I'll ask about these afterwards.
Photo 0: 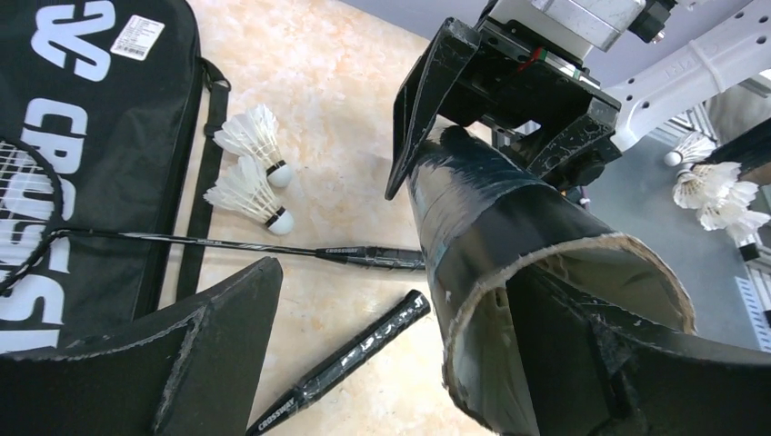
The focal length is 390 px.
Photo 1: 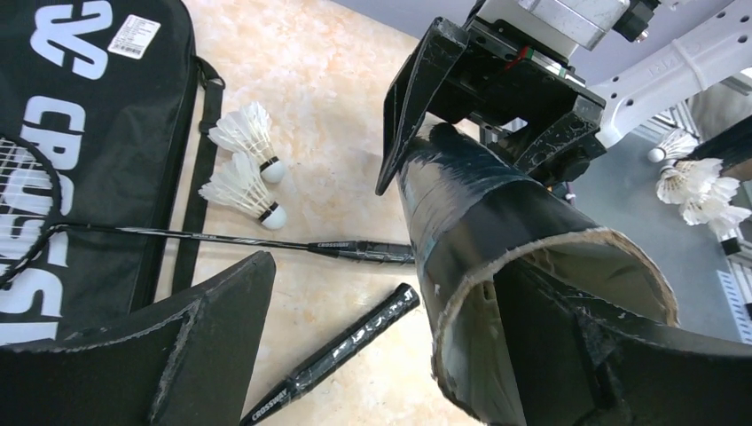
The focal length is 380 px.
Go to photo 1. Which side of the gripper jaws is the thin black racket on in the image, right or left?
left
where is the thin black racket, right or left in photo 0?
left
